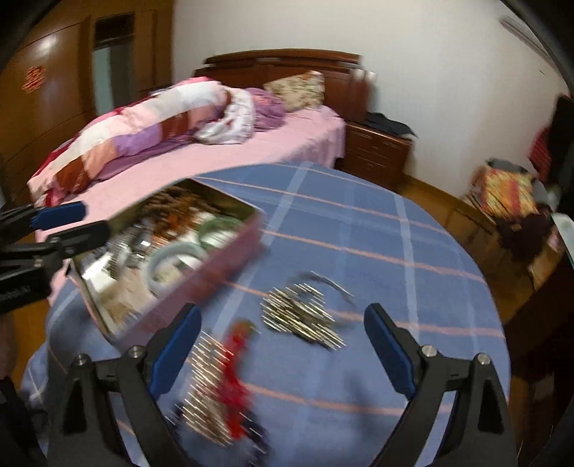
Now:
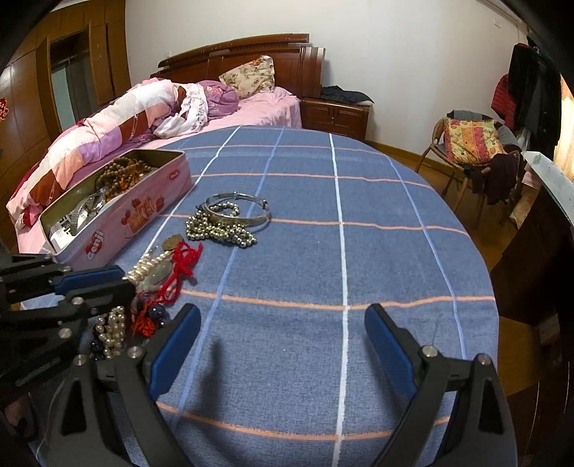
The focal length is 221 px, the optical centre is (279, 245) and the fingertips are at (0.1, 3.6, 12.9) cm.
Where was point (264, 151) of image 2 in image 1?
[335, 211]
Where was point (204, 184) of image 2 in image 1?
[276, 247]
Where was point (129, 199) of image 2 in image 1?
[199, 270]
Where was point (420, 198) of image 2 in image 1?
[475, 295]
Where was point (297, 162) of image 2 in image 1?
[370, 235]
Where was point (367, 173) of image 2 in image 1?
[434, 260]
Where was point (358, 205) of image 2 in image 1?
[427, 303]
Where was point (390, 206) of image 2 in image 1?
[452, 305]
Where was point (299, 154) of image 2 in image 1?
[371, 224]
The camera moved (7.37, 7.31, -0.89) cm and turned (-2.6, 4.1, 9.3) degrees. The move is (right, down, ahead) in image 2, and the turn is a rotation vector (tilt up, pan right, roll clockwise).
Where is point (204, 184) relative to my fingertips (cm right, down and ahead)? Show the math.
In image 1: (276, 247)
Lens distortion: too large to triangulate
Depth by eye ≈ 26.8 cm
Right of the camera ≈ -9.8 cm
Down from the camera ≈ -8.0 cm
Offset = (right, down, depth) − fingertips = (-9.8, -8.0, 26.8) − (0.1, 3.6, 12.9) = (-9.9, -11.6, 13.9) cm
Between the fingers? no
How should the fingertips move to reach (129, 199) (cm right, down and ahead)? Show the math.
In image 1: (199, 270)
Lens distortion: too large to triangulate
Depth by eye ≈ 18.3 cm
Right of the camera ≈ -15.3 cm
Down from the camera ≈ -4.7 cm
Offset = (right, down, depth) − fingertips = (-15.3, -4.7, 18.3) − (0.1, 3.6, 12.9) = (-15.4, -8.3, 5.4) cm
Between the fingers? no
